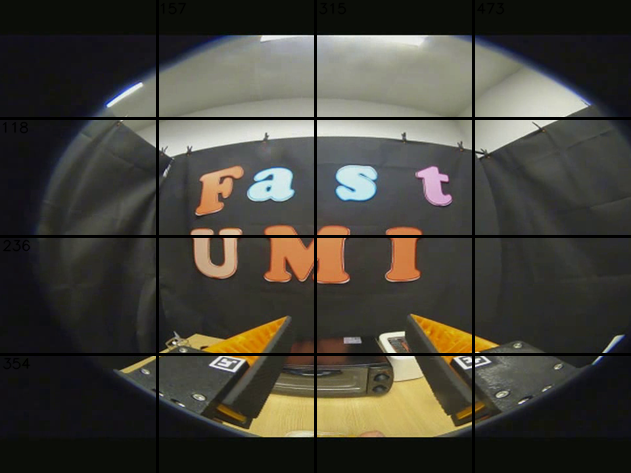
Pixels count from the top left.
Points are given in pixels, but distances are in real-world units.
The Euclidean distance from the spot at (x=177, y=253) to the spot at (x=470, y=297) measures 159.7 cm.
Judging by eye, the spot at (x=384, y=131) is 162.4 cm from the camera.
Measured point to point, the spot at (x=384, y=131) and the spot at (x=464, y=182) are 101.5 cm apart.
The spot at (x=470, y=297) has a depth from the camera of 82.5 cm.
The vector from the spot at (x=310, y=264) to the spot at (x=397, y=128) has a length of 164.4 cm.
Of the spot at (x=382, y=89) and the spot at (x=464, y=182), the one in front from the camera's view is the spot at (x=464, y=182).
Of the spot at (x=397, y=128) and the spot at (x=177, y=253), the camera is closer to the spot at (x=177, y=253).
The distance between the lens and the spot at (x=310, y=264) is 94.4 cm.
